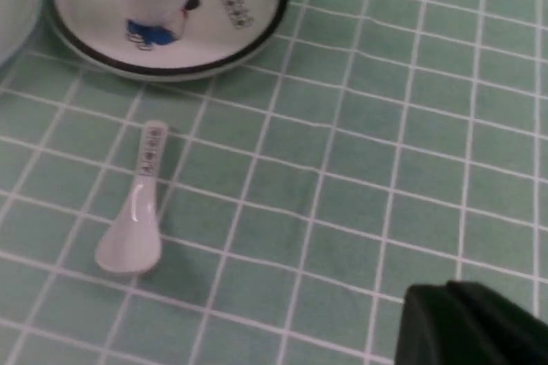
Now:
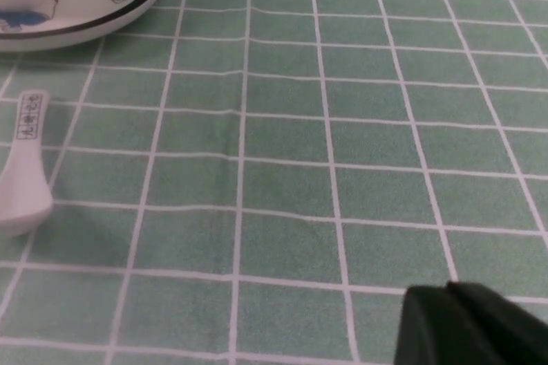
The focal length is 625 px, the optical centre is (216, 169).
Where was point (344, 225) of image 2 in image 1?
[379, 300]
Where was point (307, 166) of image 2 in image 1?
[364, 237]
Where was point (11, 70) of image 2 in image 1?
[139, 90]
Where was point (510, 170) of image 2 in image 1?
[536, 276]
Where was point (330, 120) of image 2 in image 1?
[394, 192]
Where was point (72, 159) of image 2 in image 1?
[177, 195]
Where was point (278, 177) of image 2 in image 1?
[338, 245]
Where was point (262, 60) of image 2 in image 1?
[352, 114]
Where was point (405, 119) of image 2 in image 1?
[458, 202]
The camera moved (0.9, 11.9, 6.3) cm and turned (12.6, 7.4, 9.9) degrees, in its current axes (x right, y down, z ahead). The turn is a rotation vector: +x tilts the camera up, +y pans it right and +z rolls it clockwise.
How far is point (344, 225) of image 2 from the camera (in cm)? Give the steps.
In image 1: (379, 300)
Lens distortion: small
Corrected for the turn = (379, 300) rotated by (-12.6, -7.4, -9.9) degrees = (336, 421)
Parallax in y = 421 − 225 = 196 px
Pixels from centre = 421 − 169 = 252 px
Depth = (focal length × move down − pixels from centre × move ahead) ÷ parallax = (625 × 11.9 − 252 × 6.3) ÷ 196 = (7437.5 − 1587.6) ÷ 196 = 5849.9 ÷ 196 = 29.8 cm
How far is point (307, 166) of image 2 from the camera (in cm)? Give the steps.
In image 1: (364, 237)
Lens distortion: small
Corrected for the turn = (364, 237) rotated by (-12.6, -7.4, -9.9) degrees = (307, 357)
Parallax in y = 357 − 166 = 191 px
Pixels from centre = 357 − 169 = 188 px
Depth = (focal length × move down − pixels from centre × move ahead) ÷ parallax = (625 × 11.9 − 188 × 6.3) ÷ 191 = (7437.5 − 1184.4) ÷ 191 = 6253.1 ÷ 191 = 32.7 cm
